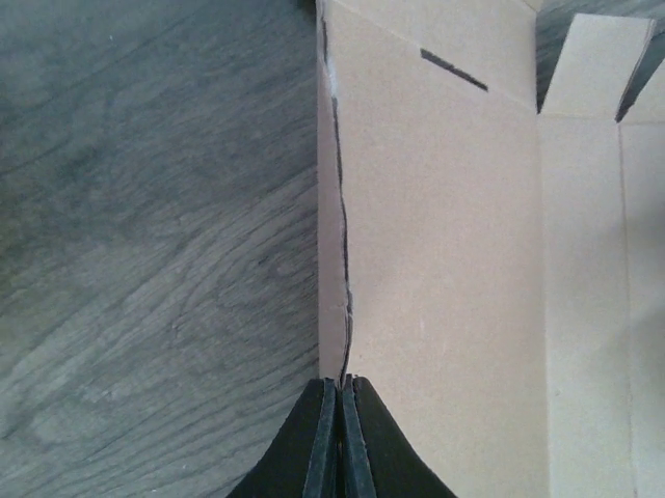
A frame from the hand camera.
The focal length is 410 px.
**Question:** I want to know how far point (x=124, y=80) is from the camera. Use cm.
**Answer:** 28.0

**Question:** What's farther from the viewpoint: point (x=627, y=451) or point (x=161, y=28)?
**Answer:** point (x=161, y=28)

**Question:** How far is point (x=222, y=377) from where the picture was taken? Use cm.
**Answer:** 26.9

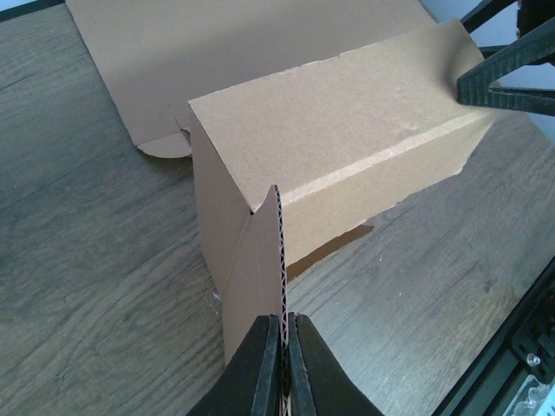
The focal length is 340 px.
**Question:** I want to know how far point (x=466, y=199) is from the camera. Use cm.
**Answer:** 50.4

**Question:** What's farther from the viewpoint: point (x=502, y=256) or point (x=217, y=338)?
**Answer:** point (x=502, y=256)

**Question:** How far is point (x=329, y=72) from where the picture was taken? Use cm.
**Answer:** 18.0

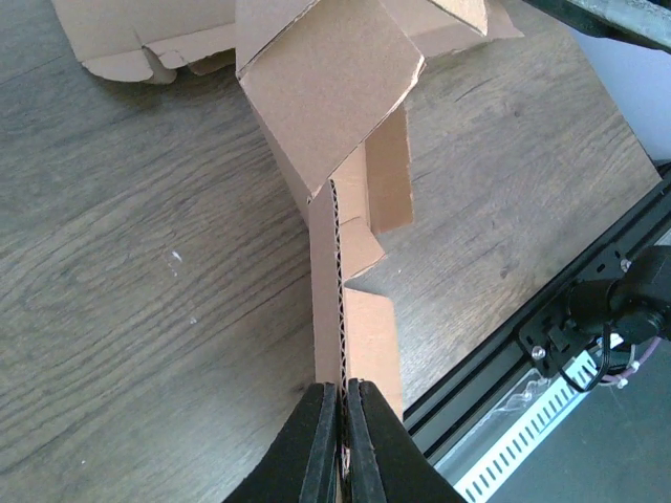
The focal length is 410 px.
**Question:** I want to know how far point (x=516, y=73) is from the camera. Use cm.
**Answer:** 53.8

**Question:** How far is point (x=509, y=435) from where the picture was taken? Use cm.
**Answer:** 45.8

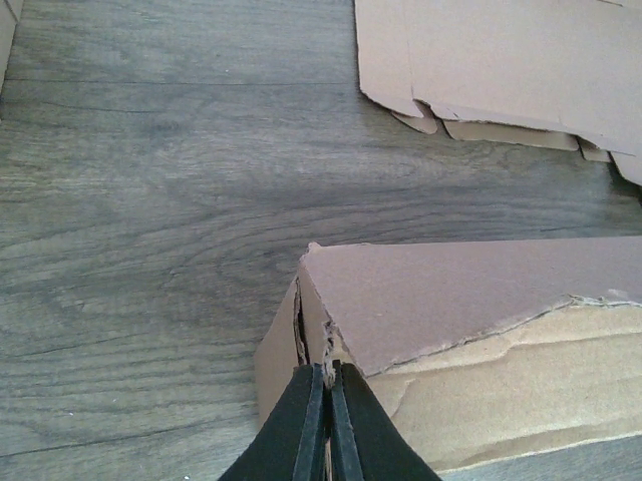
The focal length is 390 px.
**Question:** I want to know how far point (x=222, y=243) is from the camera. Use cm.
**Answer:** 31.1

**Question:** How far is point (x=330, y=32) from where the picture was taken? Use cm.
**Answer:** 42.9

